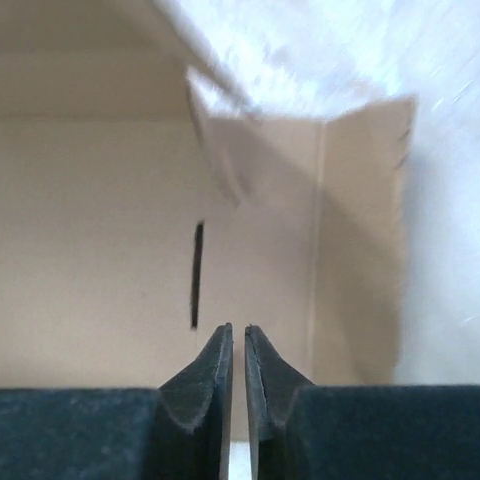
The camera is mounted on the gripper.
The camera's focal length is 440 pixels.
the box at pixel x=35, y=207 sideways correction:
Left 5.1 inches.
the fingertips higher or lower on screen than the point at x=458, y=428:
Higher.
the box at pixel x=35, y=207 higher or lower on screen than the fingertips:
Higher.
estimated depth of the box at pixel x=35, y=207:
10.6 inches.
